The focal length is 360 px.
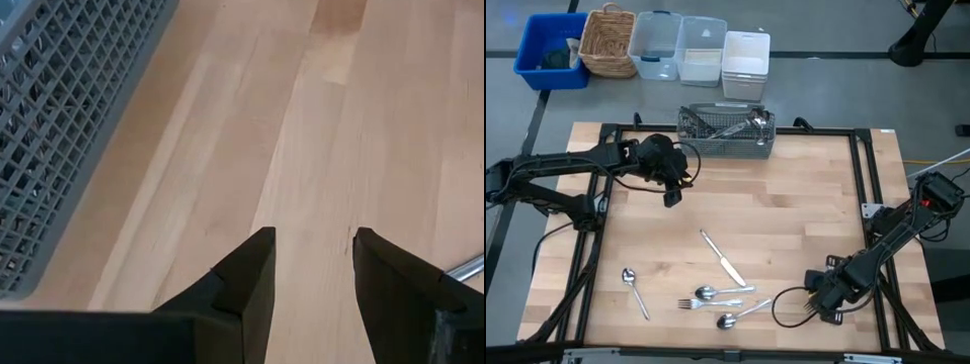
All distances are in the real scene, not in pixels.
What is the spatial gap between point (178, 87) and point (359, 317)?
241 mm

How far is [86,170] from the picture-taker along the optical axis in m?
0.283

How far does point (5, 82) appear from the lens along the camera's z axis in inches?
7.47

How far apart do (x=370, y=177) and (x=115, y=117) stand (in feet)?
0.713

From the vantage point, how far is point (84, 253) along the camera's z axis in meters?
0.270

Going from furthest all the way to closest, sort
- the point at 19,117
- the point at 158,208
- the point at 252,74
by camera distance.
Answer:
the point at 252,74, the point at 158,208, the point at 19,117

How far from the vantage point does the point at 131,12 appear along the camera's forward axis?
28.0cm

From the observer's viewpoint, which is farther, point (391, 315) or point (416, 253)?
point (416, 253)

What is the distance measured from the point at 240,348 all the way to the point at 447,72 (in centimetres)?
35.4

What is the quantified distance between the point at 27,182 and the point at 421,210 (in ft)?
0.919

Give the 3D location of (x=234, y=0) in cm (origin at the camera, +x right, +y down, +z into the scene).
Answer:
(-0.7, -18.3, 36.2)

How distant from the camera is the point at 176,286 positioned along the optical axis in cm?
25.8

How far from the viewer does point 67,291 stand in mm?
259

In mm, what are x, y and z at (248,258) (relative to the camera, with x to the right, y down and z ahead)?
(2, 18, 82)

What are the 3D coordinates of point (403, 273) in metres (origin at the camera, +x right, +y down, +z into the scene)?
(0.034, 0.019, 0.071)

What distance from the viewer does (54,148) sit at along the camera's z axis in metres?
0.239

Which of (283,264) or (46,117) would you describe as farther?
(283,264)

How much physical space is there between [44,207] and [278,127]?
0.184 m

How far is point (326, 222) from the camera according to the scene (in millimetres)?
272

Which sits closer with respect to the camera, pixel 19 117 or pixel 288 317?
pixel 19 117

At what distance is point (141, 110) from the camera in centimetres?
31.4

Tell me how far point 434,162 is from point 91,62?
0.278m

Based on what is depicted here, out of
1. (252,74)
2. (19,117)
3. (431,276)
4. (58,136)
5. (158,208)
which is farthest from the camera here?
(252,74)
